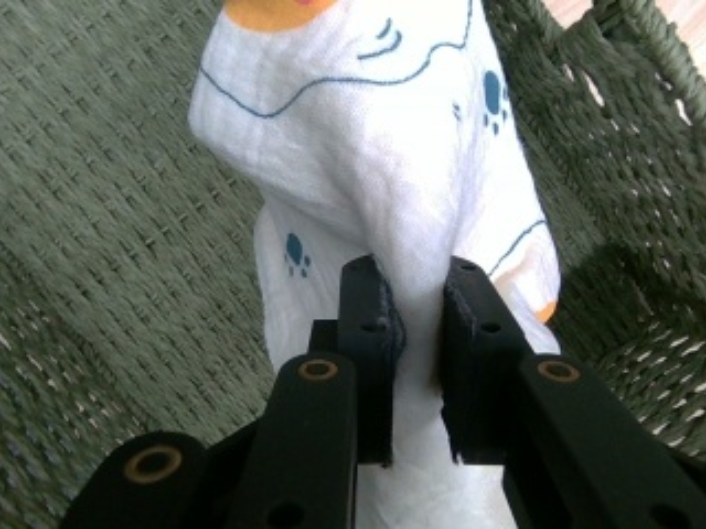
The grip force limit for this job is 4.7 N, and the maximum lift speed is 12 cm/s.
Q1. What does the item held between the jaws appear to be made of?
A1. Thin woven fabric

Q2. What's the distance from my viewpoint to the white printed cloth seen at <384, 166>?
A2. ~90 mm

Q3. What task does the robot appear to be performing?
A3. The gripper appears to be picking up or placing a cloth in a woven basket.

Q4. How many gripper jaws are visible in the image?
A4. Two

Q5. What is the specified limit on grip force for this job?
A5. The grip force limit is 4.7 N.

